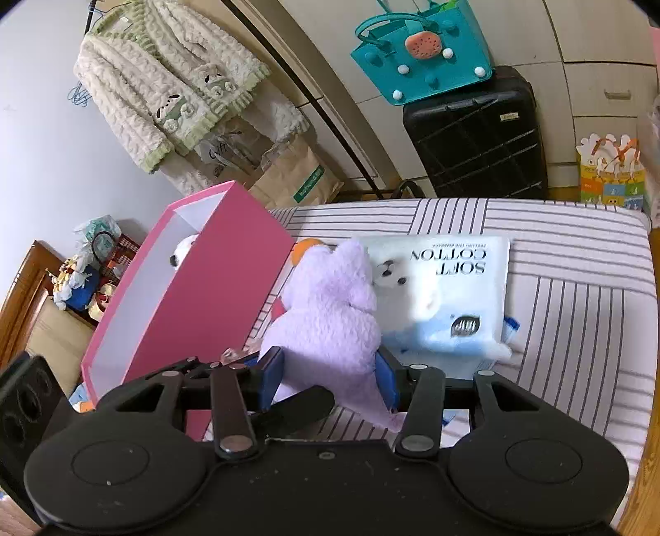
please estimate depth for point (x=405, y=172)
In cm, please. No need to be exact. Point (x=405, y=172) sits about 114 centimetres away.
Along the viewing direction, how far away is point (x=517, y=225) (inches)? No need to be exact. I'd estimate 9 inches.
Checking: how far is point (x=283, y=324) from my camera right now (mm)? I'd say 152 millimetres.
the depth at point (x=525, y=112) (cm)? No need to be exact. 52 centimetres or so.
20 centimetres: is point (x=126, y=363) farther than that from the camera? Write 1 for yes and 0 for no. 1
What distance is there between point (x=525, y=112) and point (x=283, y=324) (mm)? That's roughly 745 millimetres.
